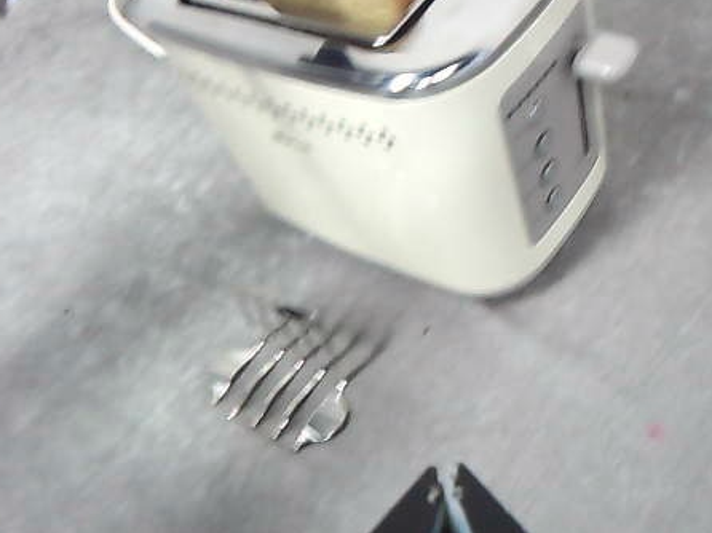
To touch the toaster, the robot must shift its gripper 1 cm left, 4 cm up and 25 cm forward.
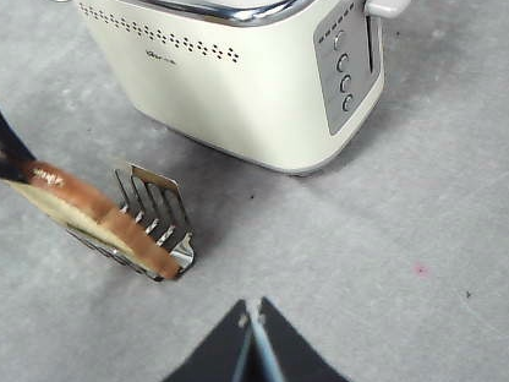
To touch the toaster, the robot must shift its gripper 1 cm left, 5 cm up and 27 cm forward.
